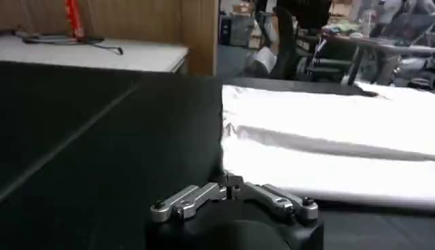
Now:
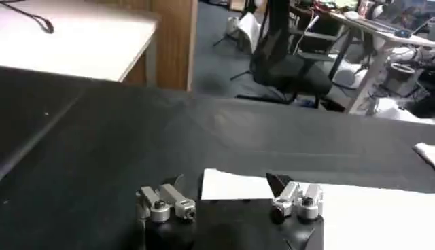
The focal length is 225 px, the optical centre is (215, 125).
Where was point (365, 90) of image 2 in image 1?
hidden
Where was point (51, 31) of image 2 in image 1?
[122, 54]
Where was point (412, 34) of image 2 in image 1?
[412, 44]
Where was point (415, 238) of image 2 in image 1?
[353, 122]
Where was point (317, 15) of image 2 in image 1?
[325, 39]
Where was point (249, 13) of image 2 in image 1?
[264, 47]
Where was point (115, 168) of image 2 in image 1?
[175, 100]
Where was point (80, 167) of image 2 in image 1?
[157, 99]
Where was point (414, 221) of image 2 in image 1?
[357, 118]
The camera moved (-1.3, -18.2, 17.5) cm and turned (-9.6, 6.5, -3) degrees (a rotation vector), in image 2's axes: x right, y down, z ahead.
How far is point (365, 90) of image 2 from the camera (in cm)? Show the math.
In image 1: hidden, so can't triangulate
Depth by eye ~ 159.1 cm
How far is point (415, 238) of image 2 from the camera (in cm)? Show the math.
In image 1: (353, 122)
Lens distortion: small
Corrected for the turn = (353, 122) rotated by (9.6, -6.5, 3) degrees = (322, 91)
Parallax in y = 91 - 238 = -147 px
Pixels from centre = 91 - 125 = -34 px
Depth = (focal length * move down - pixels from centre * move ahead) / parallax = (225 * (-18.2) - (-34) * 17.5) / (-147) = (-4095 - (-595)) / (-147) = -3500 / (-147) = 23.8 cm
